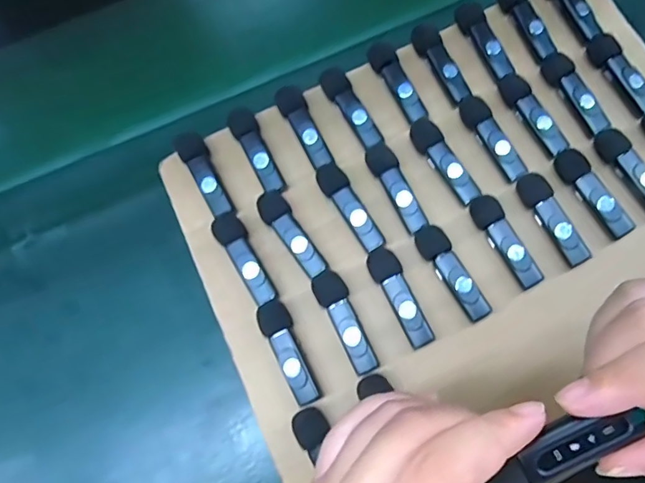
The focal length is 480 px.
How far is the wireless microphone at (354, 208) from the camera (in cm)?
31.2
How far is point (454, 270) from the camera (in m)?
0.29
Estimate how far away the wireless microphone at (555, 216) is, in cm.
30.1
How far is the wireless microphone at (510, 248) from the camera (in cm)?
30.0
